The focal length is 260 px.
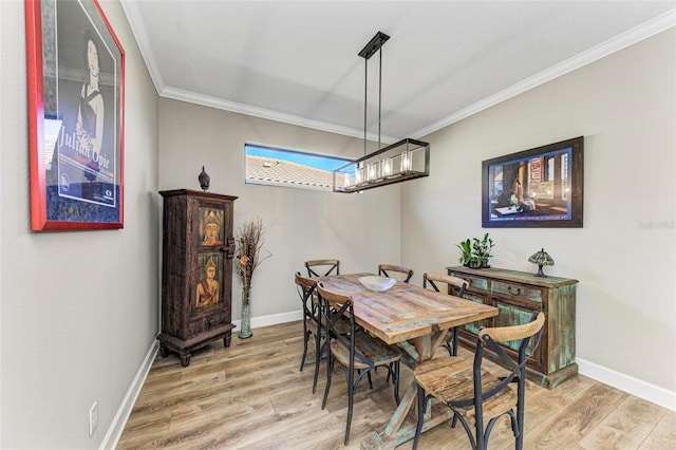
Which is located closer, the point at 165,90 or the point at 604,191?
the point at 604,191

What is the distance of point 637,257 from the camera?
2.09 m

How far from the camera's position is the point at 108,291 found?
1.52 meters

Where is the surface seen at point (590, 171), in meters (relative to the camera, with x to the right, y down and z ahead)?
(2.33, -0.49, 2.35)

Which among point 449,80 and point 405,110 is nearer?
point 449,80

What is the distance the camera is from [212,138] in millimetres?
3178

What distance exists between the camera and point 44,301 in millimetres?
948

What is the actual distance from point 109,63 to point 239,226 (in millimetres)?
2074

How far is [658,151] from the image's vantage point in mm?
2006

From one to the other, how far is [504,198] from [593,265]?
3.38ft

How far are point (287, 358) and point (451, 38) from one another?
3.31 meters

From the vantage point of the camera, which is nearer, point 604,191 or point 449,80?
point 604,191

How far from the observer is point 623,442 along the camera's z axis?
5.31 feet

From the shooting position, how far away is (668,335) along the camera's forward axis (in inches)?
76.5

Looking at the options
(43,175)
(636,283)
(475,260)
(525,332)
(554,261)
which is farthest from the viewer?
(475,260)

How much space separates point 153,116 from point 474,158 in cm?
381

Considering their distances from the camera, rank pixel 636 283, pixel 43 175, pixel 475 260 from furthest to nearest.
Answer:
pixel 475 260 > pixel 636 283 > pixel 43 175

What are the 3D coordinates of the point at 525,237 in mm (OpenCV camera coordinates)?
(2058, 133, 2807)

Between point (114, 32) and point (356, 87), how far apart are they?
2.11 m

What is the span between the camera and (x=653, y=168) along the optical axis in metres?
2.03

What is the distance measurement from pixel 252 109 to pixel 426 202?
2.89 m

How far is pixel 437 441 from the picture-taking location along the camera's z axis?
162 cm

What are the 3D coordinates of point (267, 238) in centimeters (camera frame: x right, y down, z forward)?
(-95, 18, 347)
